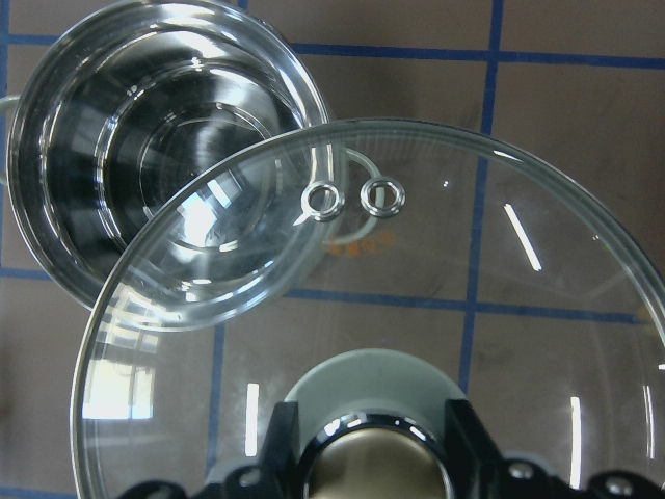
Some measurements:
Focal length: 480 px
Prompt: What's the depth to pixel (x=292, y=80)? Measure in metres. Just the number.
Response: 0.338

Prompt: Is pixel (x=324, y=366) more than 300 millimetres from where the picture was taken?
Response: No.

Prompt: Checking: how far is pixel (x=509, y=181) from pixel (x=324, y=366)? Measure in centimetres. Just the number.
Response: 11.4

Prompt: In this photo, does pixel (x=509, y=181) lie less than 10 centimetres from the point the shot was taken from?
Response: No.

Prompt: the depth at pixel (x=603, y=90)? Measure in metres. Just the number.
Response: 0.443

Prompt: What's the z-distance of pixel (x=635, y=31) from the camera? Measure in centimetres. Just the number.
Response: 43.9

